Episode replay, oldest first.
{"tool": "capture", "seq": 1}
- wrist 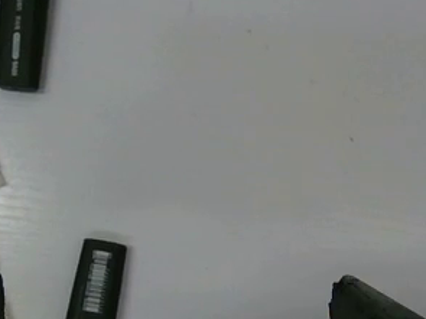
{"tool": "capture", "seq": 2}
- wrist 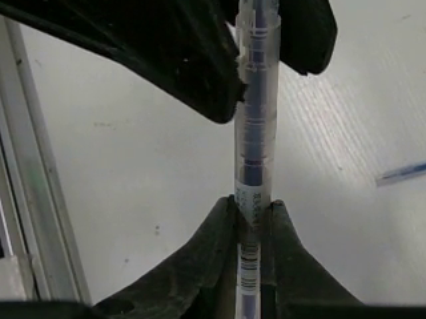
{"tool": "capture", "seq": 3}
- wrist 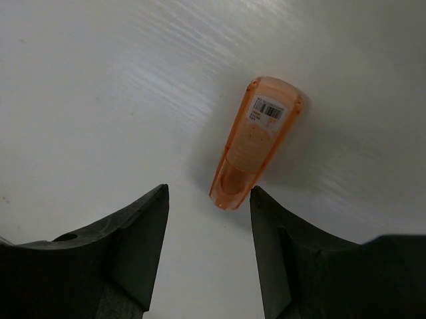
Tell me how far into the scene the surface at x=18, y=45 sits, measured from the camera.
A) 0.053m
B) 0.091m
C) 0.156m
C)

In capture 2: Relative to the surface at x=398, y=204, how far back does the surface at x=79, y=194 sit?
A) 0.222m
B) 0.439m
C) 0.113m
C)

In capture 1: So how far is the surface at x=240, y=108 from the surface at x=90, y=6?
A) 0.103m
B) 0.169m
A)

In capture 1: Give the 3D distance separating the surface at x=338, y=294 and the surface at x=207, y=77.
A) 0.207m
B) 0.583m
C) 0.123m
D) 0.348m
A)

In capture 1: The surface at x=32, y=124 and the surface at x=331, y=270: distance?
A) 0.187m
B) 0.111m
A)

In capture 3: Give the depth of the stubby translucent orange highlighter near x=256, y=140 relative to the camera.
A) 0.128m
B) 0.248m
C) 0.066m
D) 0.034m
A)

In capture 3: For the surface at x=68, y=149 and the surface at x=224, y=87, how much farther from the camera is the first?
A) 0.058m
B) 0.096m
A)

